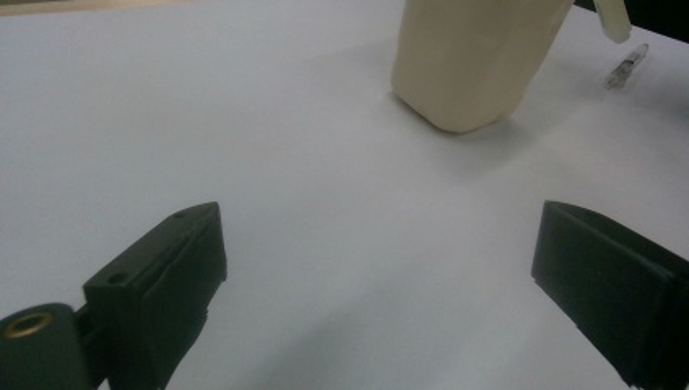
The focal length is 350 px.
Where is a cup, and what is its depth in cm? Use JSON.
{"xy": [472, 56], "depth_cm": 20.5}
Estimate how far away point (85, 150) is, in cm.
20.4
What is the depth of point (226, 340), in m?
0.141
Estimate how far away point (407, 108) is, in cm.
27.4
